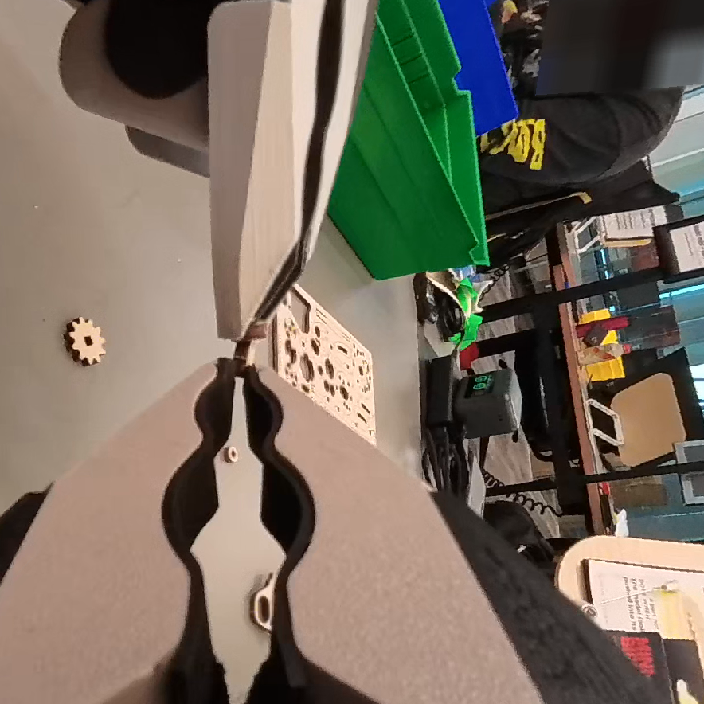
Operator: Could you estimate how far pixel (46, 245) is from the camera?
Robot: 25.1 centimetres
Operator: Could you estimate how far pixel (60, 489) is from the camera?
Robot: 8.8 centimetres
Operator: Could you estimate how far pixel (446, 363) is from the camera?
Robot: 76.2 centimetres
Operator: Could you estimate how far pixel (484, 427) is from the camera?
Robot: 70.9 centimetres
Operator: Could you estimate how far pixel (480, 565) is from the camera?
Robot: 8.4 centimetres
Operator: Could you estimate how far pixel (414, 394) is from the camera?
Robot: 69.1 centimetres
